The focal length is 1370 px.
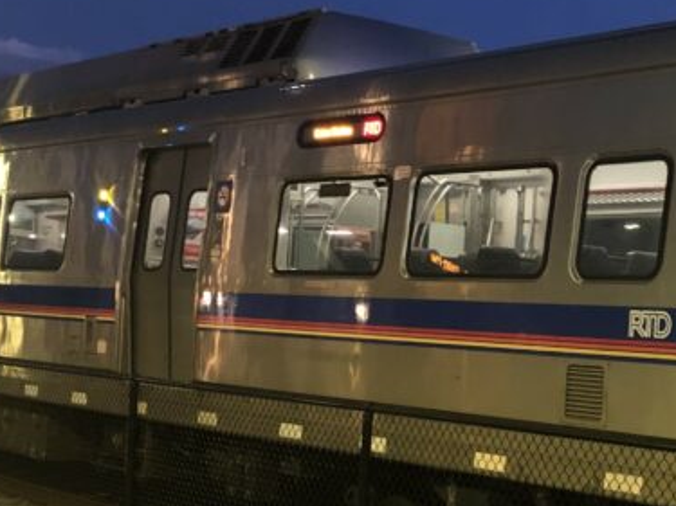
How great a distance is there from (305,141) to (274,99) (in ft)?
2.10

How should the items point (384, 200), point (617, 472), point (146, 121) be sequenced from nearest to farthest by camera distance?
point (617, 472)
point (384, 200)
point (146, 121)

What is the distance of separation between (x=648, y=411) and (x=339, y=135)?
3.28 meters

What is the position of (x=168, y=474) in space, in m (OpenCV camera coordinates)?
(-1.35, 1.79, 11.30)

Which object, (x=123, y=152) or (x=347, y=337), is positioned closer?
(x=347, y=337)

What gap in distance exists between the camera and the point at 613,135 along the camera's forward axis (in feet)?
23.1

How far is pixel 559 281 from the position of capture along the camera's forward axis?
722 cm

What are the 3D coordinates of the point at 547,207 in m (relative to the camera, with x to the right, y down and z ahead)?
(1.14, -0.25, 7.41)

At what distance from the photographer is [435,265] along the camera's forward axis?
320 inches

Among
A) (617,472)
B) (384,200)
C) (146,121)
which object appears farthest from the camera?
(146,121)

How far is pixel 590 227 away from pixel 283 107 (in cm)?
328

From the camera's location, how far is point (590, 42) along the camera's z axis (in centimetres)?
736

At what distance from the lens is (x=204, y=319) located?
10.3 meters

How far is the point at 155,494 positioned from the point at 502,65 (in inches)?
216

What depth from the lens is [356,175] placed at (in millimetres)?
8848

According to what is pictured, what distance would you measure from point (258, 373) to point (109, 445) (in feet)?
9.20

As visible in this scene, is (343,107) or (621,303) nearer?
(621,303)

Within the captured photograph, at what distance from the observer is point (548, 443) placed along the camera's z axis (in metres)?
7.16

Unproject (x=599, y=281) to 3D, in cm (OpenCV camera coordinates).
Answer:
(135, 15, 699)

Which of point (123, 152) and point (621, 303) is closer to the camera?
point (621, 303)

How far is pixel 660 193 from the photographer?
22.2ft

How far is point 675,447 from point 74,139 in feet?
27.0

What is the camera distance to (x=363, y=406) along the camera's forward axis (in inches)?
254
